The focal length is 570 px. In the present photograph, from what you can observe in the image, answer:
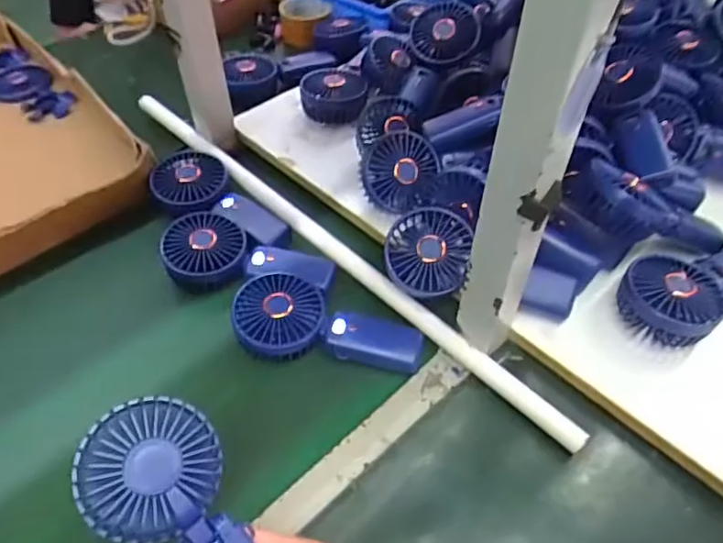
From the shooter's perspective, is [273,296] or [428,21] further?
[428,21]

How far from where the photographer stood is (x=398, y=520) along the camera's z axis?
1.464 ft

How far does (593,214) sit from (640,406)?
36.0 cm

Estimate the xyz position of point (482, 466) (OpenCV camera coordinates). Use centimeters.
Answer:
(10.2, 16.4, 47.8)

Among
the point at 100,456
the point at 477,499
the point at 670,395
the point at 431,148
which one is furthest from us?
the point at 670,395

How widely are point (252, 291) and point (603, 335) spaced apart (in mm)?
340

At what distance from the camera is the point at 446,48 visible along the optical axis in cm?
68.1

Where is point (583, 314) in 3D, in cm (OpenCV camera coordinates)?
(21.9, 4.2, 56.0)

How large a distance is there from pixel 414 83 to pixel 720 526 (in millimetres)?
547

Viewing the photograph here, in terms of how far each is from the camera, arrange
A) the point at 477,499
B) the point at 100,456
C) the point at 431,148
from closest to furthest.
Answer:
the point at 100,456 < the point at 477,499 < the point at 431,148

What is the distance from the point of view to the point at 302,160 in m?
0.689

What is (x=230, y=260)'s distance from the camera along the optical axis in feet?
1.907

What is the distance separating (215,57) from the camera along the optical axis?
25.57 inches

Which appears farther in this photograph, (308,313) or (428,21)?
(428,21)

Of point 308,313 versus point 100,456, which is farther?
point 308,313

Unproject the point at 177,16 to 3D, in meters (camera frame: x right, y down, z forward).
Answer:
(-0.196, -0.271, 0.603)

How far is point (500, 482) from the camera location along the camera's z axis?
47.1 centimetres

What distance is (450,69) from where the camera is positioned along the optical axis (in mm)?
670

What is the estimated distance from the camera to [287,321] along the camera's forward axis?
20.97 inches

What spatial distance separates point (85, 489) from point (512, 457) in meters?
0.327

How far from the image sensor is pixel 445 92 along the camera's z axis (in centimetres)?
66.9

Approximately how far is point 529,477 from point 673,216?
10.75 inches

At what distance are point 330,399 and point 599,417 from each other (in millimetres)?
241
